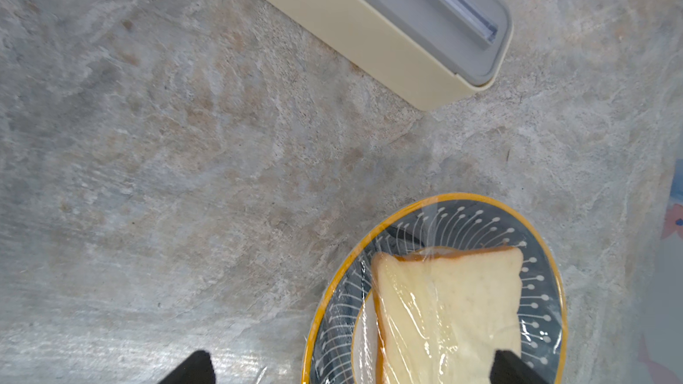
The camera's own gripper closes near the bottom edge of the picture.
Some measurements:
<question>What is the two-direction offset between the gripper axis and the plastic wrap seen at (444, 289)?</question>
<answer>right: 0.054 metres / down: 0.045 metres</answer>
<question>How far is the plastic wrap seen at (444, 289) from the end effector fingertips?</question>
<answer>~0.108 metres</answer>
